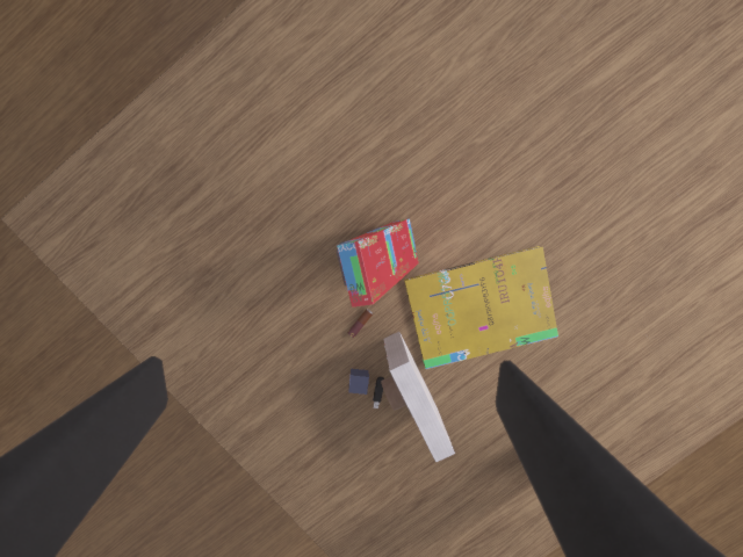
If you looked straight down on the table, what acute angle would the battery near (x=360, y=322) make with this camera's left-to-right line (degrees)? 52
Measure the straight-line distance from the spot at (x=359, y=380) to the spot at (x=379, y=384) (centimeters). 4.1
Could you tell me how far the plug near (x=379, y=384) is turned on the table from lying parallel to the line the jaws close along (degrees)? 81
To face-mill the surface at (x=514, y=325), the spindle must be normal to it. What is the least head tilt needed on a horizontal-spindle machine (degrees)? 90
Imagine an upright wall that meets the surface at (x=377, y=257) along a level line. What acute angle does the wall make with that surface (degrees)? 22
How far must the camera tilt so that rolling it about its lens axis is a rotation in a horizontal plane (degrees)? 10
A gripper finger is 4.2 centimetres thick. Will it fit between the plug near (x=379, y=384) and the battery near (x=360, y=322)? yes
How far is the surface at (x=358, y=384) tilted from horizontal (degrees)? 0
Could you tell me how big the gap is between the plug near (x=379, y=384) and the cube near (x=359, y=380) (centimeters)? 1.4
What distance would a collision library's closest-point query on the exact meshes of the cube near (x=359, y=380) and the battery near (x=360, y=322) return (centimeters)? 5.6
